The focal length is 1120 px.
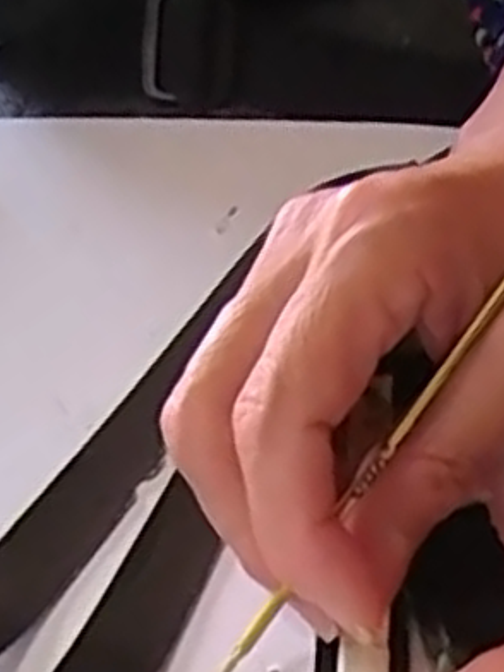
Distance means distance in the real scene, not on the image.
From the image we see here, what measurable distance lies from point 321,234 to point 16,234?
0.492 ft

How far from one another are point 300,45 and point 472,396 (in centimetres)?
19.6

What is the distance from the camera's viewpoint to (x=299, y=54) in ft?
1.233

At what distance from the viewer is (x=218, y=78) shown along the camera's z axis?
0.368m

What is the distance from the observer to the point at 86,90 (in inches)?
14.75

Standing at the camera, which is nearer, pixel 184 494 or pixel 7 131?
pixel 184 494

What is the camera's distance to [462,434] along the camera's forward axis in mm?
220

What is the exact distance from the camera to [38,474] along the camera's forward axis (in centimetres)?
26.8

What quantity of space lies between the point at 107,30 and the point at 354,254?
20.1 cm

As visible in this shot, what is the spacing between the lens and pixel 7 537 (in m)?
0.256

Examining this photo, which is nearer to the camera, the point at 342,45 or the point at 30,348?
the point at 30,348

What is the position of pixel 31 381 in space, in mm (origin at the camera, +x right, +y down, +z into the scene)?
(-55, 11, 295)

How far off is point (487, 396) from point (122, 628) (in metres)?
0.087

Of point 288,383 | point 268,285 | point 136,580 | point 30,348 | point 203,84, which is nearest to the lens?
point 288,383

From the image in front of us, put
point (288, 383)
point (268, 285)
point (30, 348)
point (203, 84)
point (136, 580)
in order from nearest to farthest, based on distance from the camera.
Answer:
1. point (288, 383)
2. point (268, 285)
3. point (136, 580)
4. point (30, 348)
5. point (203, 84)

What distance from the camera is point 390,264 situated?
0.676ft

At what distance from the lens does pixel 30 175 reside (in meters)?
0.363

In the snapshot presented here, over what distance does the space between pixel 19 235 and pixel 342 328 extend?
16.4 centimetres

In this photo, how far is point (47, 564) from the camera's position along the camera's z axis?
252 millimetres

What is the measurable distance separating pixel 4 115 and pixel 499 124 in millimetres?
184

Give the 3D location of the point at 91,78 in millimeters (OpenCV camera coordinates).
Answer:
(-53, -86, 375)

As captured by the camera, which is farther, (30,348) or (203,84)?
(203,84)

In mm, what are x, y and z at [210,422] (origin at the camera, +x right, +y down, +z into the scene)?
(-8, 16, 217)
